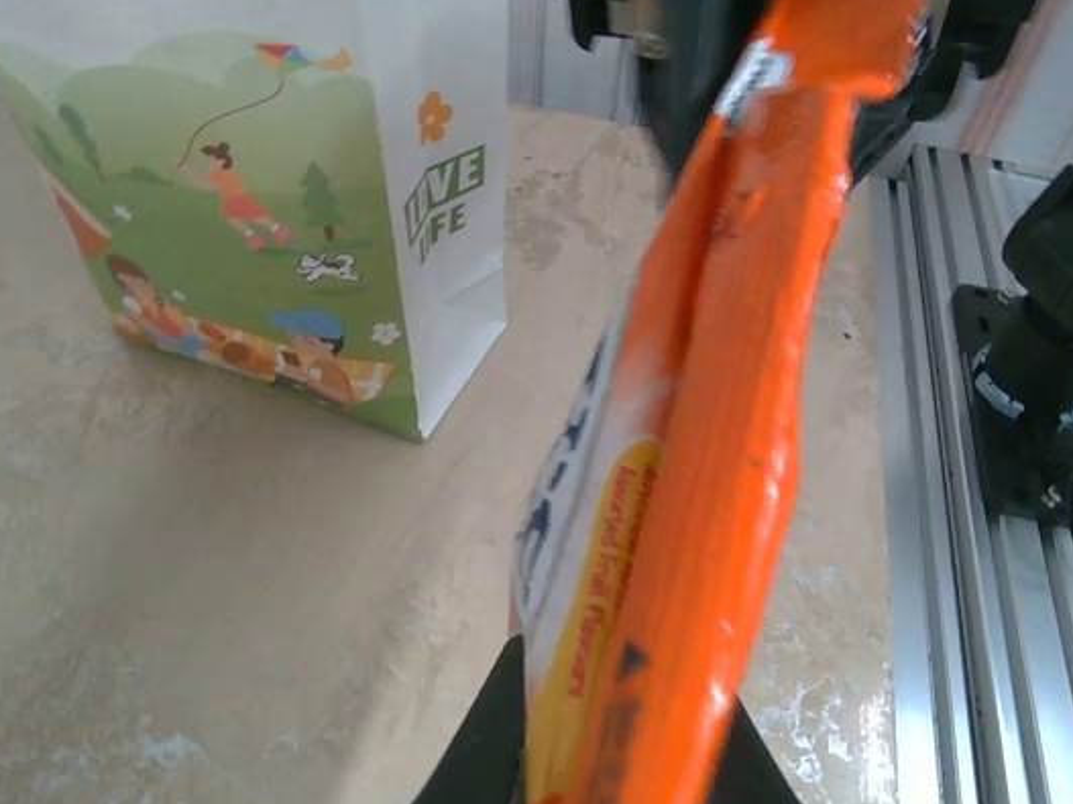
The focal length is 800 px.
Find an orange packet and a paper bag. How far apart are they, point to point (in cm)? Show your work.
Orange packet: pixel (766, 178), depth ≈ 8.2 cm
Paper bag: pixel (255, 100), depth ≈ 29.3 cm
Offset across the image ≈ 16.8 cm
Depth offset = 29.3 − 8.2 = 21.1 cm
Distance = √(offset across the image² + depth offset²) = √(16.8² + 21.1²) = 27.0 cm
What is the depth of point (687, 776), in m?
0.056
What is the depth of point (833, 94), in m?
0.086
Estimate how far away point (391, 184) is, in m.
0.335
